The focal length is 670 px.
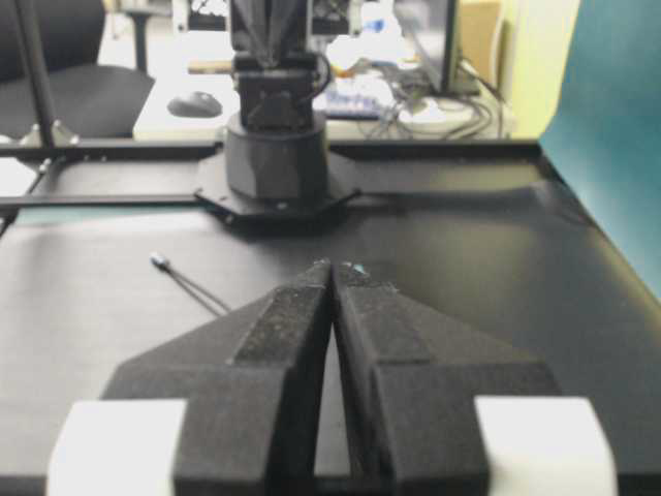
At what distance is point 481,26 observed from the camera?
1.939 metres

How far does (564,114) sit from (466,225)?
0.226 m

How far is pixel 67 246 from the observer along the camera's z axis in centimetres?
73.6

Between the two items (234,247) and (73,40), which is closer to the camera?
(234,247)

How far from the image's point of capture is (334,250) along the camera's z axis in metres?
0.724

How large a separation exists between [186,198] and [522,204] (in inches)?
16.11

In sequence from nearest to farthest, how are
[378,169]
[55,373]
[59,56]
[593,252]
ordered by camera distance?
[55,373] → [593,252] → [378,169] → [59,56]

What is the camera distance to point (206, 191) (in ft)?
2.476

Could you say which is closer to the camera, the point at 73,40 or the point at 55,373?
the point at 55,373

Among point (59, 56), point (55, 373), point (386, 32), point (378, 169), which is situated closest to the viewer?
point (55, 373)

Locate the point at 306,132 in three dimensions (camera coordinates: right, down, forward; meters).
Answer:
(-0.020, -0.125, 0.674)

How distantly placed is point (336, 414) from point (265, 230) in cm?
30.0

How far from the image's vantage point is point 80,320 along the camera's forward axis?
621 millimetres

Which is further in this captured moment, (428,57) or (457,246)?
(428,57)

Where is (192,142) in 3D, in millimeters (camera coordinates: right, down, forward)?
(-189, -163, 949)

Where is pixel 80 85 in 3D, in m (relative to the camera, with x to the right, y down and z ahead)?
(-0.729, -0.510, 1.985)

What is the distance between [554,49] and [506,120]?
2.138ft

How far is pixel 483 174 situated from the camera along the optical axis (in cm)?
89.0

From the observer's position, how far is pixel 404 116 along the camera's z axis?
3.594 ft

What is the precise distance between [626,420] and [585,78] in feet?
1.498

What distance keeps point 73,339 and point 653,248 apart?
55.8 centimetres

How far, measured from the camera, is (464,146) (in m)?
0.940

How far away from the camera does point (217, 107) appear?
1.140 m
